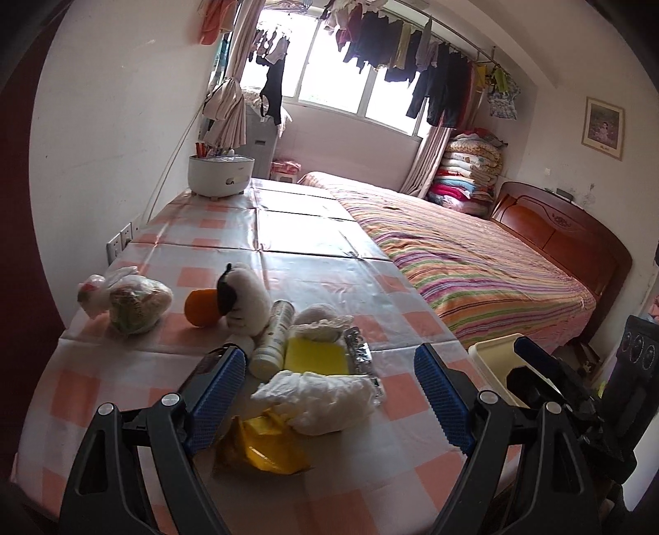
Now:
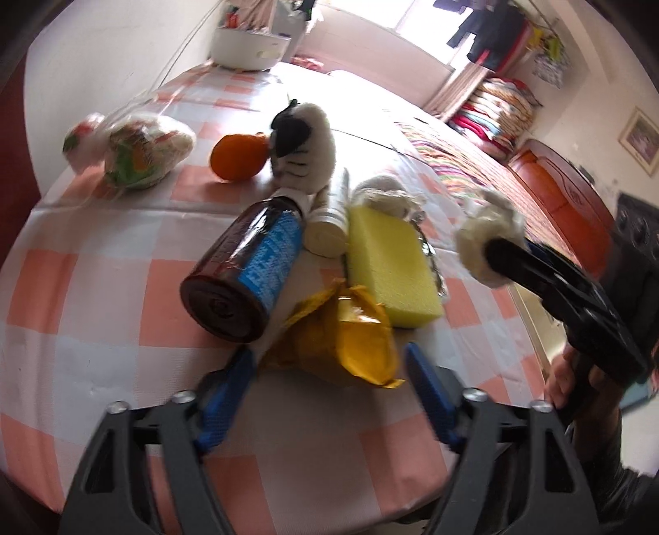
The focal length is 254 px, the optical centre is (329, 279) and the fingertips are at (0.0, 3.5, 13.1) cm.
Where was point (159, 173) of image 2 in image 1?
[149, 323]
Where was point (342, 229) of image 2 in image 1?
[275, 363]
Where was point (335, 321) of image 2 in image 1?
[242, 438]
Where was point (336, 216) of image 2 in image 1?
[270, 353]
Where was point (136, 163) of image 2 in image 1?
[131, 318]
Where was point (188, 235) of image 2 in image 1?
[172, 371]
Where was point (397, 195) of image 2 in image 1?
[318, 326]
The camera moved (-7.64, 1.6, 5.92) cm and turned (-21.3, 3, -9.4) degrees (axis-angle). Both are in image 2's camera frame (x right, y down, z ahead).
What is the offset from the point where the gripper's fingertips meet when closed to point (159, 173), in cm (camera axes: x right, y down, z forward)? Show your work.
Match in image 1: (149, 323)
Lens distortion: too large to triangulate
Depth ≈ 15.3 cm
Right of the camera ≈ -13.3 cm
Down from the camera ≈ -8.4 cm
Offset = (right, down, depth) − fingertips = (-13.3, -8.4, 15.3) − (0.0, 3.5, 13.1) = (-13.3, -11.9, 2.2) cm
Is that point where the fingertips would close? no
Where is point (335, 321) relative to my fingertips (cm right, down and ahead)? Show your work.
Match in image 1: (242, 438)
Lens distortion: too large to triangulate
Depth ≈ 10.1 cm
Right of the camera = (x − centre x) × depth / focal length = (335 − 329) × 10.1 / 254 = 0.2 cm
Down from the camera = (y − centre y) × depth / focal length = (321 − 279) × 10.1 / 254 = 1.7 cm
Offset = (right, down, depth) − fingertips = (0.2, 1.7, 10.1) − (0.0, 3.5, 13.1) = (0.2, -1.8, -3.0) cm
Is that point where the fingertips would close? no
